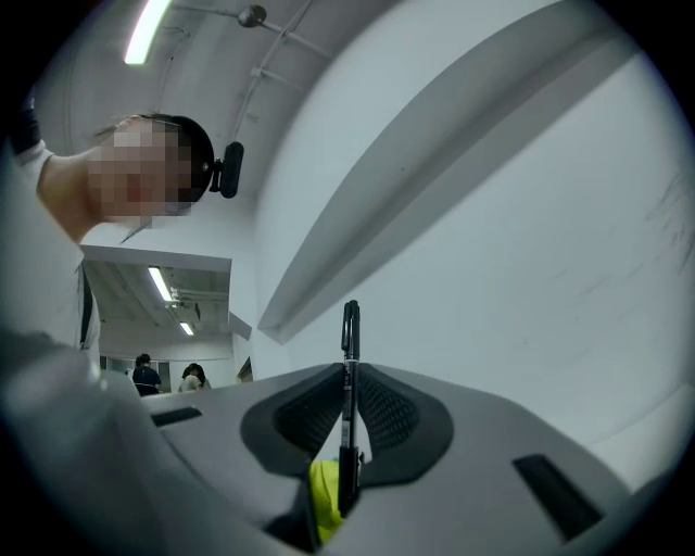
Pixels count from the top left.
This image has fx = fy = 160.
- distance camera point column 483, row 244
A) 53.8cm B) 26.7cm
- B
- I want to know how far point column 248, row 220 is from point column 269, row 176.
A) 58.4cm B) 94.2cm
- A
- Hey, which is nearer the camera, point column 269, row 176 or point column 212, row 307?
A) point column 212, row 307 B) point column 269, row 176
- B
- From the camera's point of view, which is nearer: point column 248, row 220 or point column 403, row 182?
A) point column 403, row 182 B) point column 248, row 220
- A
